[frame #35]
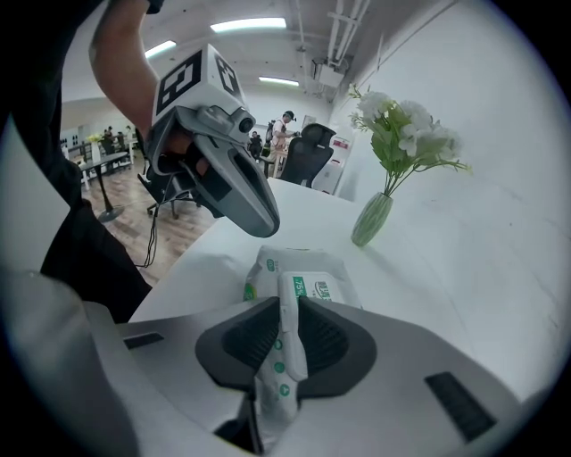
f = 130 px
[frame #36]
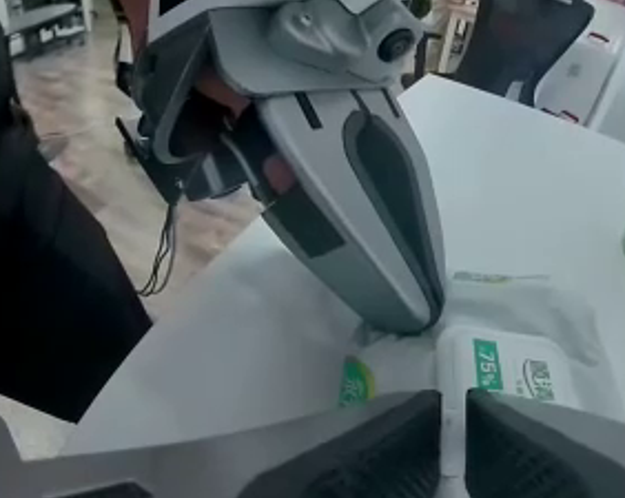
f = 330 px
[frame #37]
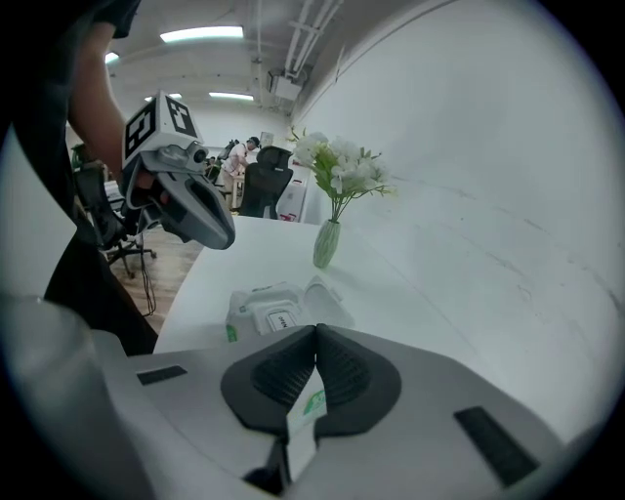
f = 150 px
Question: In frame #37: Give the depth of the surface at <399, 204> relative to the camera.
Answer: 51.7 centimetres

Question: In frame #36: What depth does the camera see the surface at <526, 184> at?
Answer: 29.9 centimetres

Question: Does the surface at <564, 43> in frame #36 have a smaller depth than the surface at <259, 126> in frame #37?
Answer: Yes

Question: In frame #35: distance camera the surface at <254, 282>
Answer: 12.5 centimetres

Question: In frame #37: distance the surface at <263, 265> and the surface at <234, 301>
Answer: 16.7 centimetres

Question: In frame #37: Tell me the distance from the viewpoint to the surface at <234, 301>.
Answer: 19.8 centimetres

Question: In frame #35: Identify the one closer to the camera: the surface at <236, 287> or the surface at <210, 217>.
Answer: The surface at <236, 287>

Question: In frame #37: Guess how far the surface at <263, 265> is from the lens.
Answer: 36.0 centimetres

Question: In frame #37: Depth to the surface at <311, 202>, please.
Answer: 163.7 centimetres

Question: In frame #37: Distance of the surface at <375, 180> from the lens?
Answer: 22.5 centimetres

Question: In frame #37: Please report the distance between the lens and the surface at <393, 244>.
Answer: 54.1 centimetres

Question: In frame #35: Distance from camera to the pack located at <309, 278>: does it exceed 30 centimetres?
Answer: No

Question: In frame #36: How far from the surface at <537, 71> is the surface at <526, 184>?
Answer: 123.3 centimetres

